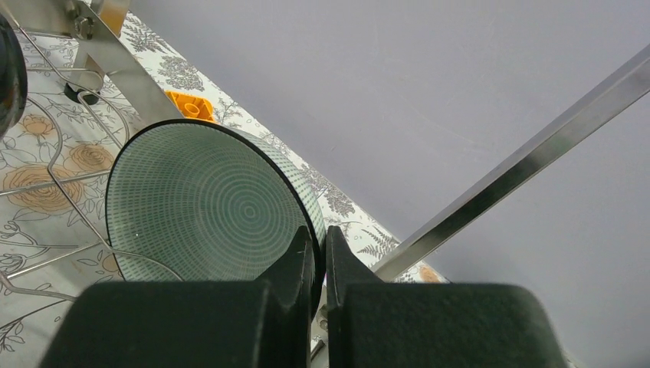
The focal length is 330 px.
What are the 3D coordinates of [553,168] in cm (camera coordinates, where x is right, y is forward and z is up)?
(29.7, 42.8, 2.5)

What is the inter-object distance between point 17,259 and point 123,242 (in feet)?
0.229

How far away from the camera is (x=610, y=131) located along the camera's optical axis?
0.392 meters

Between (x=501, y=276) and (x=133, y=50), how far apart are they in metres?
0.592

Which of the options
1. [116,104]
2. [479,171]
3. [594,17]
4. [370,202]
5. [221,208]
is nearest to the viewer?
[221,208]

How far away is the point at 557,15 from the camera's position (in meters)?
0.353

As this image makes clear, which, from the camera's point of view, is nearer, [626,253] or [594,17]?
[594,17]

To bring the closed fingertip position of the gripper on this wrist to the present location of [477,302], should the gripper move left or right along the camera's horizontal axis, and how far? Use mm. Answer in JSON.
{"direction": "right", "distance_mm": 18}

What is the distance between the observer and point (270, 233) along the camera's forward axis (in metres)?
0.162

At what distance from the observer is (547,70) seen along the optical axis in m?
0.378

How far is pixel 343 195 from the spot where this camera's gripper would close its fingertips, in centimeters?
28.3

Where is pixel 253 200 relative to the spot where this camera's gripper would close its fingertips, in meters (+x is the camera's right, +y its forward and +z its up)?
(-0.033, 0.011, 0.012)

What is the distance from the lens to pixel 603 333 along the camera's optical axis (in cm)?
52.9

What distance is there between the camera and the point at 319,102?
0.454 m

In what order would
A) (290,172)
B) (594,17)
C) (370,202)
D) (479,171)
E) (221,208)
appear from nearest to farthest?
(290,172) < (221,208) < (594,17) < (479,171) < (370,202)

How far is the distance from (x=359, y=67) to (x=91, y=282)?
361 mm

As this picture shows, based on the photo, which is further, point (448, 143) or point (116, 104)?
point (448, 143)

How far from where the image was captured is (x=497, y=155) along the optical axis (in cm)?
43.6

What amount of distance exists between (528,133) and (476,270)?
9.18 inches

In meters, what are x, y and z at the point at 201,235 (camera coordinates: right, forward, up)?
(-0.066, 0.173, -0.025)

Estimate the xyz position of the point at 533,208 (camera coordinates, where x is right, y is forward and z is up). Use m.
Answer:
(0.292, 0.460, -0.030)

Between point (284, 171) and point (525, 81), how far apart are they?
0.385m

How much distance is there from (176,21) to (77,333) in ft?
1.674

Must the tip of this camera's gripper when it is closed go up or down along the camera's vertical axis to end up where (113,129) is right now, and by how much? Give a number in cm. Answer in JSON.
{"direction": "up", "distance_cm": 6.6}

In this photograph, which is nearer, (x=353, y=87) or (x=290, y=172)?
(x=290, y=172)

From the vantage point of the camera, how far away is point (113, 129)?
0.268 meters

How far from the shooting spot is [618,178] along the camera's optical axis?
1.362 ft
